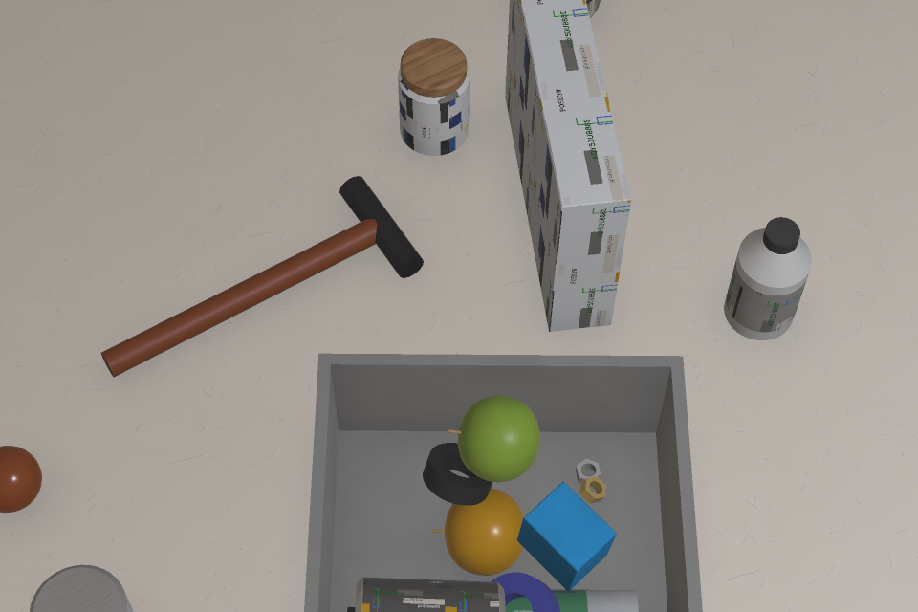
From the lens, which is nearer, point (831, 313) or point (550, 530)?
point (550, 530)

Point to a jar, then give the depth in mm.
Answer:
[433,97], 1539 mm

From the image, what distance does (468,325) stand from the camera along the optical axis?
1518mm

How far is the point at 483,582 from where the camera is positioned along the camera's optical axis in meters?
1.237

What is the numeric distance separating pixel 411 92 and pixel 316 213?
0.149 meters

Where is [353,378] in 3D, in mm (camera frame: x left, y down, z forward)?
(88, 60, 1376)

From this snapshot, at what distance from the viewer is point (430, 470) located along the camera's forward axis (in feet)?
4.367

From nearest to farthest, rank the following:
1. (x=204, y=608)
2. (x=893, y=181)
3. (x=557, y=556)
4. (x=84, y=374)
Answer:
1. (x=557, y=556)
2. (x=204, y=608)
3. (x=84, y=374)
4. (x=893, y=181)

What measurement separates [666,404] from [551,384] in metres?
0.098

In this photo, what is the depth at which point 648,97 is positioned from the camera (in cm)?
166.0

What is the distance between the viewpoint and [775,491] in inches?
56.36

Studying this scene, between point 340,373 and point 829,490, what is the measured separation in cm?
43.5

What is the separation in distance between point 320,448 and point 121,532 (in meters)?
0.214

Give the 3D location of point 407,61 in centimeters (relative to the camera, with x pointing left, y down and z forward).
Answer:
(4.8, -22.8, 154.5)

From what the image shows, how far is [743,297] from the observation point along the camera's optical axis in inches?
57.87

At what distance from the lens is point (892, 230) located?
1576mm

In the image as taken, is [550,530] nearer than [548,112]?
Yes

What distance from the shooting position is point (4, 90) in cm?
166.0
